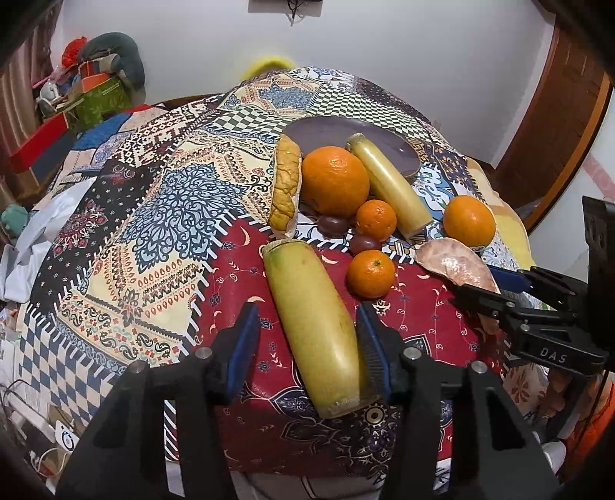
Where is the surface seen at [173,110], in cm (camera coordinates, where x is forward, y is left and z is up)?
(32.2, 24.1, 24.7)

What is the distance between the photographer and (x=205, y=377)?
0.210ft

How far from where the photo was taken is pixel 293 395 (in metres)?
0.106

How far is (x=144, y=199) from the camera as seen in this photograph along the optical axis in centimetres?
21.4

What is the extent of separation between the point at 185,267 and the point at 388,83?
5.433ft

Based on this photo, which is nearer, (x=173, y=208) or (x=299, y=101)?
(x=173, y=208)

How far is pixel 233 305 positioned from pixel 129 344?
8.4 centimetres

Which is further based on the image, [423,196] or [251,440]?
[423,196]

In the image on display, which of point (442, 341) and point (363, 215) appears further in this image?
point (363, 215)

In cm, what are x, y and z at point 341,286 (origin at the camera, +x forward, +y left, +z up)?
(16.5, -2.4, -2.7)

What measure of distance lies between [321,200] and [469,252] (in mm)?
135

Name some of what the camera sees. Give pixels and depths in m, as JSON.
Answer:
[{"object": "purple plate", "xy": [327, 132], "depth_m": 0.324}, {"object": "patterned cloth", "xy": [154, 215], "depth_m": 0.169}]

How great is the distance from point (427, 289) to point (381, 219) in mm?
68

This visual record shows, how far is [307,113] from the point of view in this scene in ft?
1.305

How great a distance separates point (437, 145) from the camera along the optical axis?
1.337 ft

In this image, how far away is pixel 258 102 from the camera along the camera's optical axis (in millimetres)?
379

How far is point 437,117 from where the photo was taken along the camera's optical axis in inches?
55.91

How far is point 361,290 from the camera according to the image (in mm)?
157
